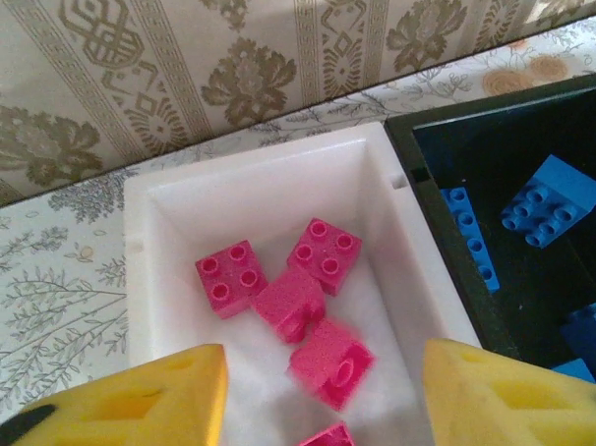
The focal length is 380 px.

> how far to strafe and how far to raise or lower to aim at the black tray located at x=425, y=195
right: 4.3 centimeters, then up: 1.1 centimeters
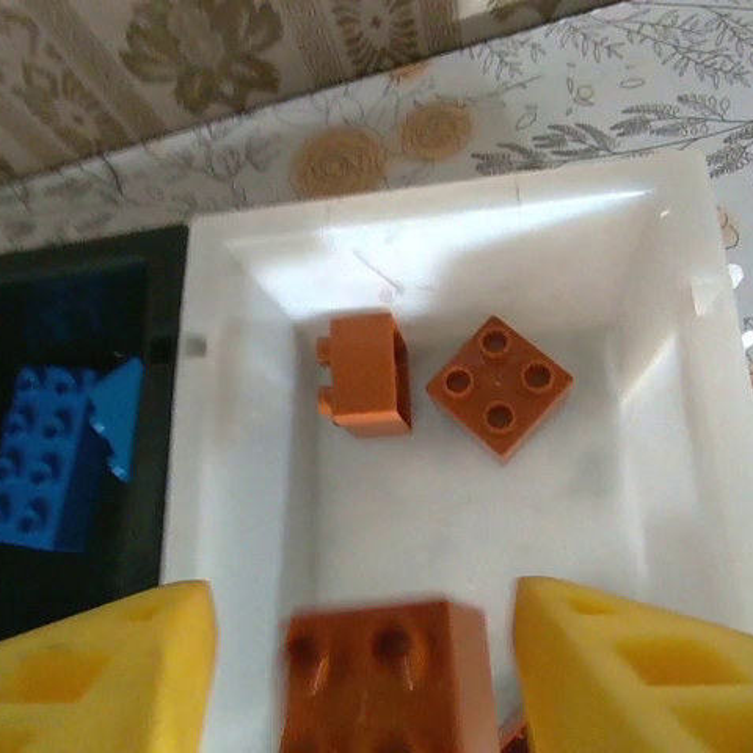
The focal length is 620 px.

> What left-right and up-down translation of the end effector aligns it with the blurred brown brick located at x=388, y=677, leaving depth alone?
right: 0.3 centimeters, then down: 0.6 centimeters
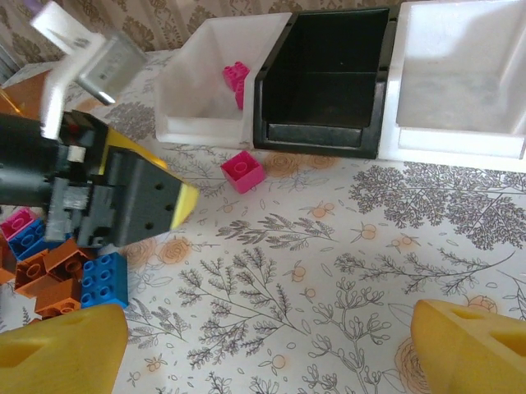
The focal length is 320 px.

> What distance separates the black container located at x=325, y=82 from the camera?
40.8 centimeters
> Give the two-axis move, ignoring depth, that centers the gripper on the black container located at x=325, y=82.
right: 7.9 centimeters, then up: 3.1 centimeters
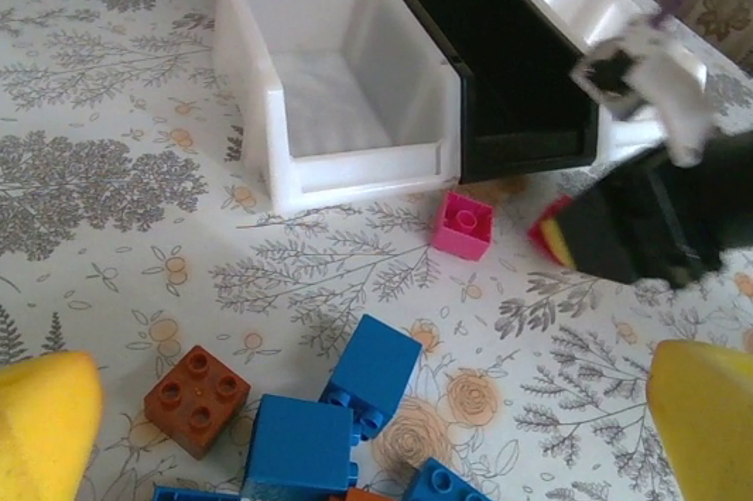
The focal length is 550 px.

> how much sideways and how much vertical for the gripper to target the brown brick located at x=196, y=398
left: 7.1 centimeters, then down: 11.2 centimeters
